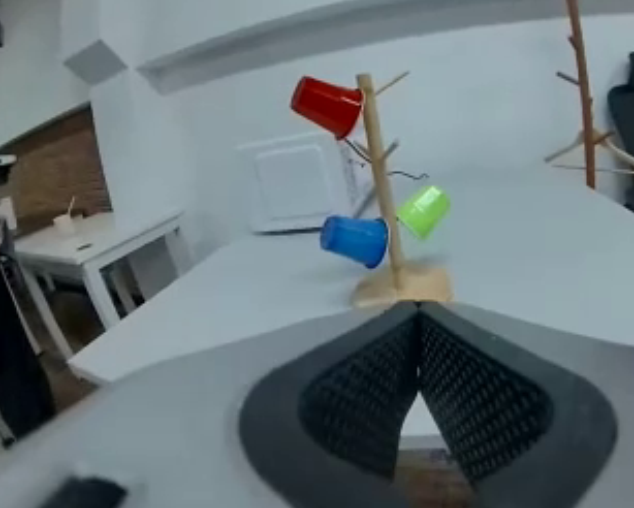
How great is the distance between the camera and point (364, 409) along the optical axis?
98mm

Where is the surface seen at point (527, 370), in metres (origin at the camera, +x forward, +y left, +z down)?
(0.067, -0.048, 0.032)

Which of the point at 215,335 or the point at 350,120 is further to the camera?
the point at 215,335

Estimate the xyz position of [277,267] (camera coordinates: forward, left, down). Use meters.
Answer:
(0.707, 0.083, 0.029)

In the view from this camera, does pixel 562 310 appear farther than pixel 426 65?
No

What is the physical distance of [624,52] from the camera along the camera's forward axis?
67.1 centimetres

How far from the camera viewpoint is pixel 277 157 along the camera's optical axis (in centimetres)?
78.3

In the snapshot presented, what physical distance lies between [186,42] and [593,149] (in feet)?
5.761

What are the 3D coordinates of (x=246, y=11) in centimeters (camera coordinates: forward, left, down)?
(106.9, 35.9, -96.1)

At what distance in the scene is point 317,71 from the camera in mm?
1198

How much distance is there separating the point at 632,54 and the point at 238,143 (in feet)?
6.076

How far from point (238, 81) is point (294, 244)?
0.993 m

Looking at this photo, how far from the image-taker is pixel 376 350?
0.099m

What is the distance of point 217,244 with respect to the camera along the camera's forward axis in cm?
179.0

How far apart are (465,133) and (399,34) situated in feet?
1.657

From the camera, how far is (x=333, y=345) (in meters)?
0.096

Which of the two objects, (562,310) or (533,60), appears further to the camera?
(533,60)

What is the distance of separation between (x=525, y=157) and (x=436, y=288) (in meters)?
0.973

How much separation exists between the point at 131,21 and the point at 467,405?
198.9cm

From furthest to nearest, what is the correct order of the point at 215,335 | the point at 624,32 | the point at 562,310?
the point at 624,32 > the point at 215,335 > the point at 562,310

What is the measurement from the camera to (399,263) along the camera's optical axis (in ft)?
1.555

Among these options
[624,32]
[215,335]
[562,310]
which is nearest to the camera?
[562,310]

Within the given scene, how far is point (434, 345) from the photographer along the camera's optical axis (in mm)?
104
